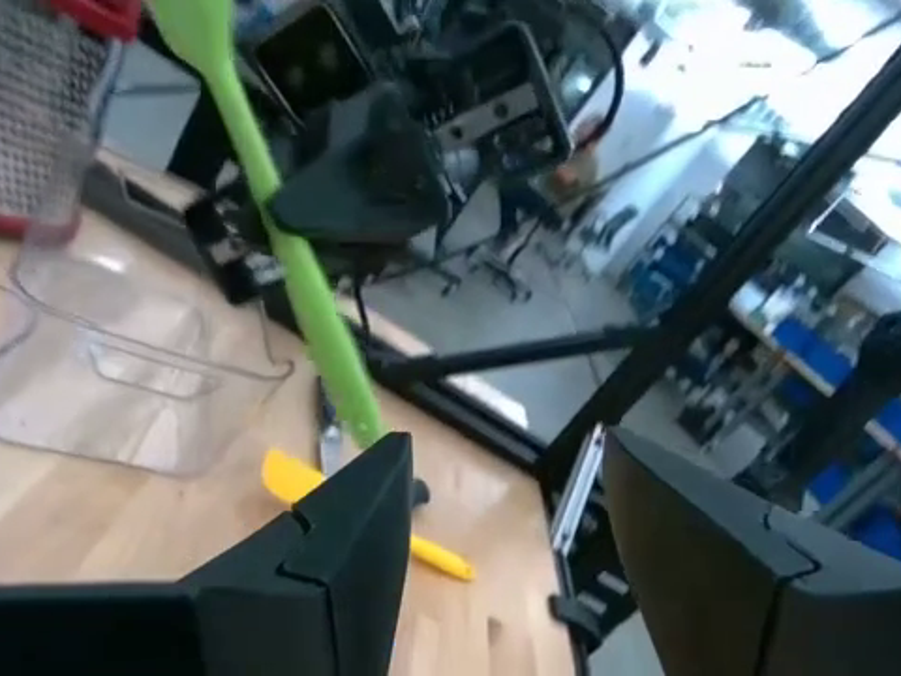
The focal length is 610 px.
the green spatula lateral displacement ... left: 4.6 centimetres
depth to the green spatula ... 20.1 centimetres
